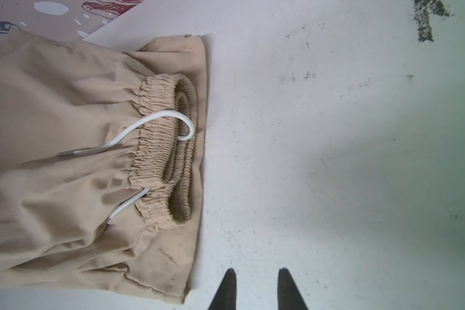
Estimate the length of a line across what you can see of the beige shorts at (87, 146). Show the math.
Real size ≈ 26.7 cm
Endpoints: (83, 288), (90, 42)
Apparent size = √((90 − 83)² + (288 − 42)²) = 246 px
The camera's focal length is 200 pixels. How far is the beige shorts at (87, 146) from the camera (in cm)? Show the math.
Depth = focal length × real size / apparent size = 200 × 26.7 / 246 = 21.7 cm
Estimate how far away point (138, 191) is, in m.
0.209
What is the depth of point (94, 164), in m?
0.210
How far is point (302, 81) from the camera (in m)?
0.206
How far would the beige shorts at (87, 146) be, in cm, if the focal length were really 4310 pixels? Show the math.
Depth = focal length × real size / apparent size = 4310 × 26.7 / 246 = 467.8 cm
